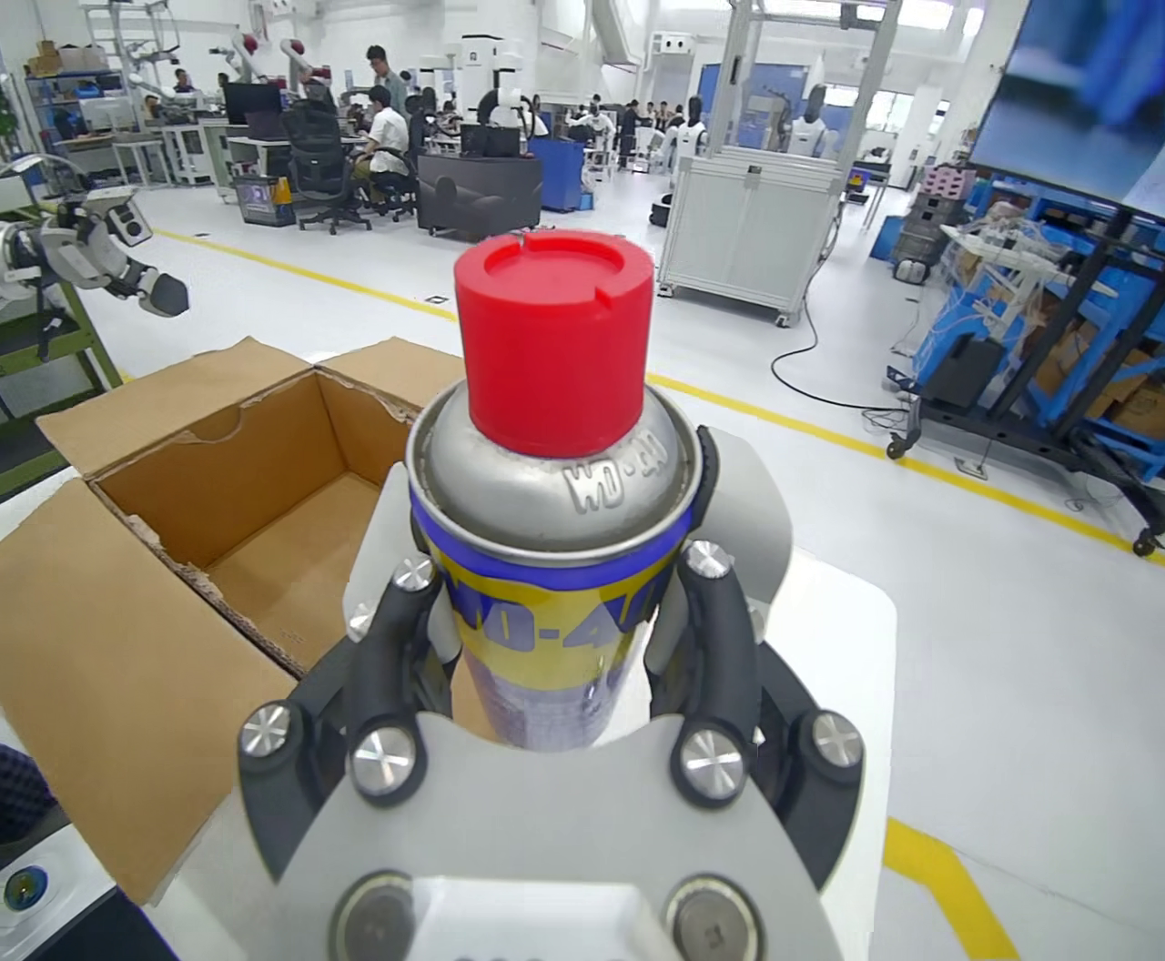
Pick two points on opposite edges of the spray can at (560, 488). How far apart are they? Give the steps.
Actual size ≈ 5.7 cm
Opposite edges: (412, 509), (701, 470)
Size in pixels = sqrt((701 - 412)^2 + (509 - 470)^2) = 292 px
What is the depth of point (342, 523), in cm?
51.0
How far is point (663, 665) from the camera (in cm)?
9.0
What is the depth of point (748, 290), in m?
2.74
